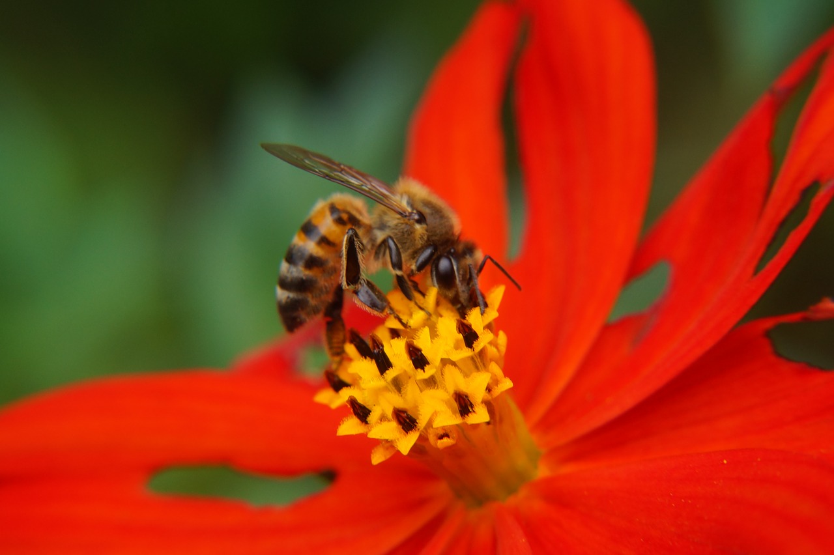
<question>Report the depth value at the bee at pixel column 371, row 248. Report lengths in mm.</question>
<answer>81 mm</answer>
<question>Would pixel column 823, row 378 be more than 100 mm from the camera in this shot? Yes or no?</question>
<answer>No</answer>
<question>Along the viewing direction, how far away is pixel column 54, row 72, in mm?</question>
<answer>120 mm</answer>
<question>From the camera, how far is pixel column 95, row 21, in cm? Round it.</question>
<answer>12 cm</answer>
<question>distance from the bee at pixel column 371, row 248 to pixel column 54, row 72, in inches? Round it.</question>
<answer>2 in</answer>
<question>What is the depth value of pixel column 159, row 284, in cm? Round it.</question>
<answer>11 cm</answer>
